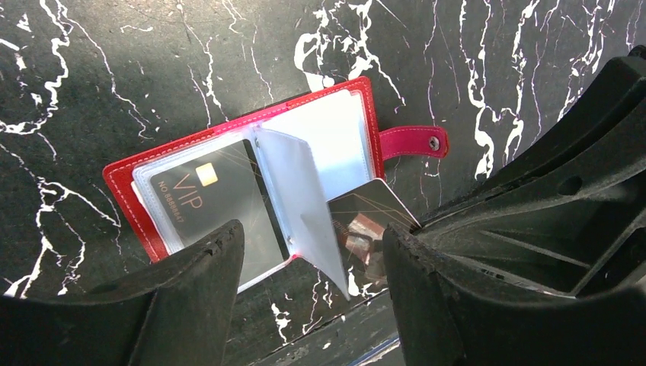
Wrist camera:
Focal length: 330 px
Between the dark card @ x=374, y=217 and the card holder @ x=129, y=171, the one farther from the gripper's fingertips is the card holder.
If the robot picked up the dark card @ x=374, y=217, it would carry it to the black VIP card @ x=206, y=197 by moving it to the left in the frame.
